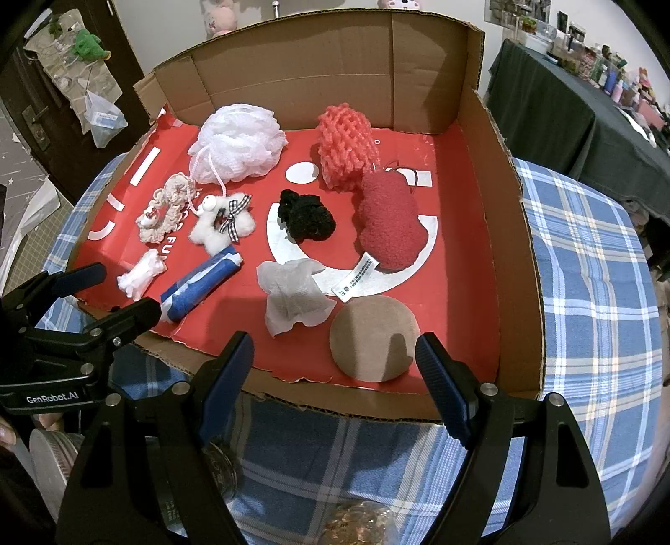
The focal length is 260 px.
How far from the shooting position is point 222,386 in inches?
2.98

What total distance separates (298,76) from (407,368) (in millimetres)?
273

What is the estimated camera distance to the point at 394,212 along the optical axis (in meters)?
0.16

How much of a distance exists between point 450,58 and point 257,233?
236 millimetres

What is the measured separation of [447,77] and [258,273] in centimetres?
24.4

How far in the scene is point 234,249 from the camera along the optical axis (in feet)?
0.65

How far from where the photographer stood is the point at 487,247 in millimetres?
143

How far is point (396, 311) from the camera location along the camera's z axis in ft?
0.50

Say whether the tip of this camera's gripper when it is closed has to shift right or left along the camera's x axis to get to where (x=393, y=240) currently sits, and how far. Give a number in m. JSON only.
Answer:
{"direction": "right", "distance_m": 0.037}

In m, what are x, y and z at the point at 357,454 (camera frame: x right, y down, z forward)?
(0.015, 0.111, 0.124)

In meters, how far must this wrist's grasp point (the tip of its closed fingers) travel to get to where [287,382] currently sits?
0.04

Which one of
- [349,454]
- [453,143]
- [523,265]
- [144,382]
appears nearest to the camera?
[523,265]

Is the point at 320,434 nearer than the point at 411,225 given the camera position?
Yes

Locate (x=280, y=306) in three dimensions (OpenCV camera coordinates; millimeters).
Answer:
(-32, 24, 157)

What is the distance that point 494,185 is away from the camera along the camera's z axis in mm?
136

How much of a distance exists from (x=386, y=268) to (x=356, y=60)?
19.6 centimetres

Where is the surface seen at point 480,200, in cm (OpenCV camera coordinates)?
(10.6, -4.8, 16.0)

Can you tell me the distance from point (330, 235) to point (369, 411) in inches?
4.99

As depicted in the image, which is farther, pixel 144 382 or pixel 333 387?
pixel 144 382

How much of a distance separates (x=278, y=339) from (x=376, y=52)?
0.26m

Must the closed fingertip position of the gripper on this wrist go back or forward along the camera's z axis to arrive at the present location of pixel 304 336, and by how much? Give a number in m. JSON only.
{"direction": "forward", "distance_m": 0.031}

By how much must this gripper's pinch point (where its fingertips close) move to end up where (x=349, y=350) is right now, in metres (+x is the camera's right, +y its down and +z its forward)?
(0.009, 0.012, 0.018)

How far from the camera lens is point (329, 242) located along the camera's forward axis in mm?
193

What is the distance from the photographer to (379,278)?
17.3 centimetres

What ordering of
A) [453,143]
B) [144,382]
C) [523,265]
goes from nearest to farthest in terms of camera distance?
[523,265], [144,382], [453,143]

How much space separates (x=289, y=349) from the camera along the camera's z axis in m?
0.16
